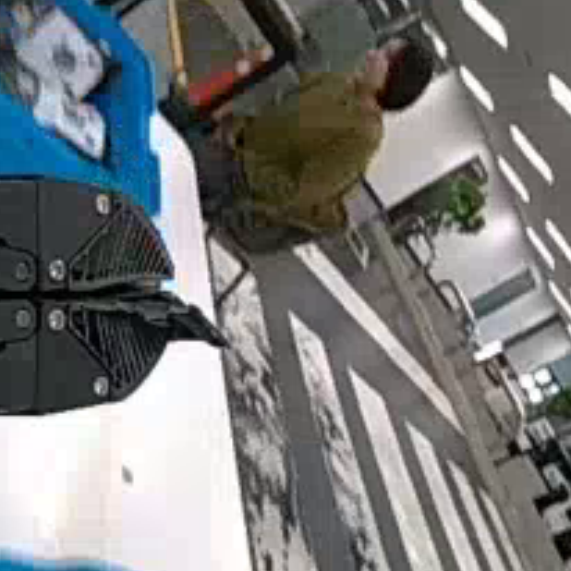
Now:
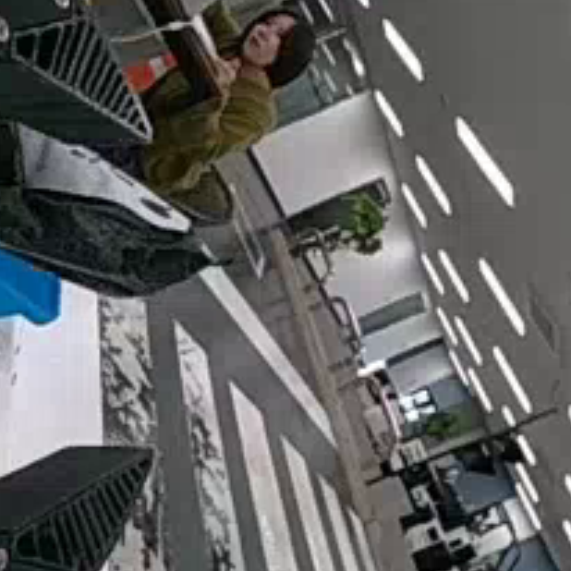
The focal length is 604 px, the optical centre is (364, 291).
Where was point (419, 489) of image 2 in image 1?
[552, 468]
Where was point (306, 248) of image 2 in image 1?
[408, 235]
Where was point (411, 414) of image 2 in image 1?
[534, 394]
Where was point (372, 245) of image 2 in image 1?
[475, 224]
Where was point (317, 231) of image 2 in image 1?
[417, 217]
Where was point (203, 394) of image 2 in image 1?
[324, 380]
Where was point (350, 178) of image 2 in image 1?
[444, 161]
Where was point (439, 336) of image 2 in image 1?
[554, 312]
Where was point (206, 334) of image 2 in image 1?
[319, 323]
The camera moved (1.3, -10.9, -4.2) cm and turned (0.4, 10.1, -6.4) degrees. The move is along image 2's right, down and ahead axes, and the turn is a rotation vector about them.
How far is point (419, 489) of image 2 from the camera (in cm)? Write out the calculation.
Same point in image 1: (552, 468)
Lens distortion: small
Corrected for the turn = (552, 468) rotated by (-0.4, -10.1, 6.4) degrees = (421, 480)
Shift in y = 480 - 489 = -9 px, too small to triangulate
Estimated depth: about 921.7 cm
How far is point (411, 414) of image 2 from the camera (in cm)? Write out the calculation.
Same point in image 1: (534, 394)
Lens distortion: small
Corrected for the turn = (534, 394) rotated by (-0.4, -10.1, 6.4) degrees = (412, 407)
Shift in y = 407 - 414 = -7 px, too small to triangulate
Estimated depth: about 840.4 cm
